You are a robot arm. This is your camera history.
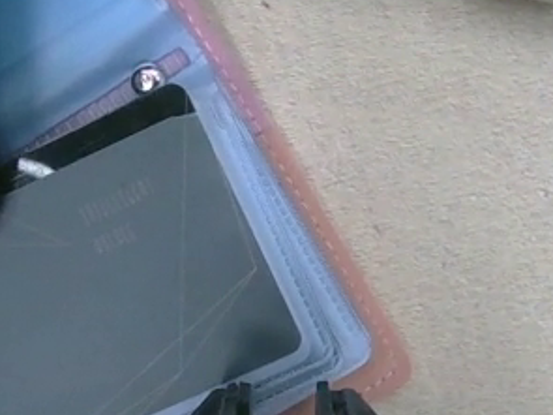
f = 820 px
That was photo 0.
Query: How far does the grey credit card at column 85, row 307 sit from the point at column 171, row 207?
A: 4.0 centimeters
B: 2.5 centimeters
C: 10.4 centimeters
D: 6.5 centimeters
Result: B
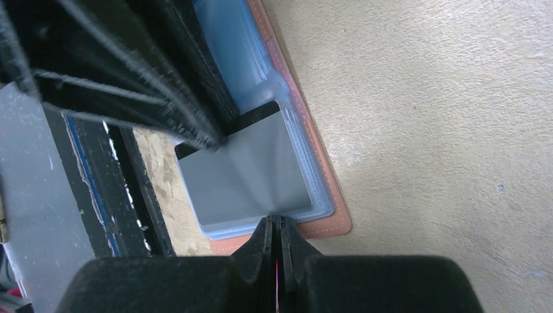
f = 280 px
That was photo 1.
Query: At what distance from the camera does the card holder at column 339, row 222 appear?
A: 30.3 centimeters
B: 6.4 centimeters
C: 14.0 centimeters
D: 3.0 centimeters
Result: C
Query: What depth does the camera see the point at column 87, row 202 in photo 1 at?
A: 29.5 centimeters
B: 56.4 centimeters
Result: A
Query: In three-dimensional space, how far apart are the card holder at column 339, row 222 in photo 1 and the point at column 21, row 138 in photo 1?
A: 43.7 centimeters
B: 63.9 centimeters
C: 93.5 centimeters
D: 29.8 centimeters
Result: A
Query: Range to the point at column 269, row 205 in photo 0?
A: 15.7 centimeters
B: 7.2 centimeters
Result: A
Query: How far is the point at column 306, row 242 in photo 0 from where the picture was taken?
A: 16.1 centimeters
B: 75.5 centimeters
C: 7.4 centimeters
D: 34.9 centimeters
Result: A
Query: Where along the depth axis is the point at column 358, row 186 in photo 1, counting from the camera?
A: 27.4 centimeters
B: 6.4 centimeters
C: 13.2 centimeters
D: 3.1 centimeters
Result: C
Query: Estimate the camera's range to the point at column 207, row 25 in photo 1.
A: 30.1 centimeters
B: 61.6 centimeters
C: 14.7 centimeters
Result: C
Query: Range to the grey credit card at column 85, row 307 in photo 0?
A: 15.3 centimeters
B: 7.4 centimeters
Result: A
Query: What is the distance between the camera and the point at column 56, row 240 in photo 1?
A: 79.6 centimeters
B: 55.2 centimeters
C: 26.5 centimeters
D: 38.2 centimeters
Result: D
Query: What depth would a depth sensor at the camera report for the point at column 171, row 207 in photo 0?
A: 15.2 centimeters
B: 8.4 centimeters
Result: A
